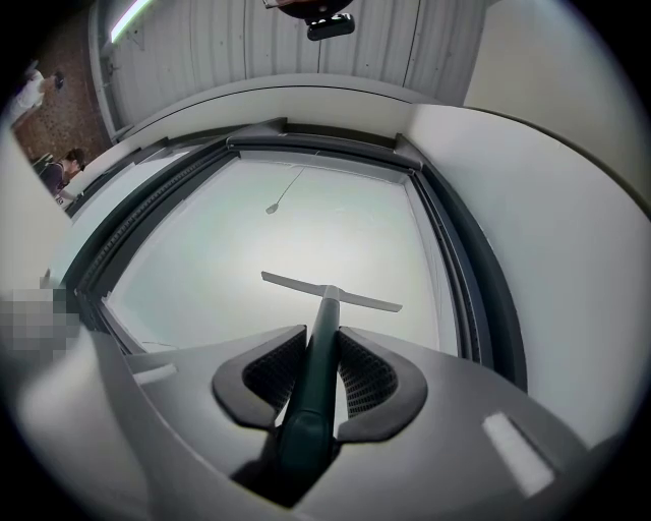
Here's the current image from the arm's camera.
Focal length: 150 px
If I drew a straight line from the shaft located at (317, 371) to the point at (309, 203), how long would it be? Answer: 16.2 inches
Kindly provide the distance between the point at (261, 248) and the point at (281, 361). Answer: 10.9 inches
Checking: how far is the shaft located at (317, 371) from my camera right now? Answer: 2.9 inches
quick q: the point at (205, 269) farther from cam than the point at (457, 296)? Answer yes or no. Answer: Yes
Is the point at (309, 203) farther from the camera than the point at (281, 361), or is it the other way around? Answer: The point at (309, 203)
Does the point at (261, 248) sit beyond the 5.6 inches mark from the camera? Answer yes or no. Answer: Yes
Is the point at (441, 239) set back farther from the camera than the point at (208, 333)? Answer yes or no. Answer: Yes
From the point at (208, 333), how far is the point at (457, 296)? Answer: 16.6 inches
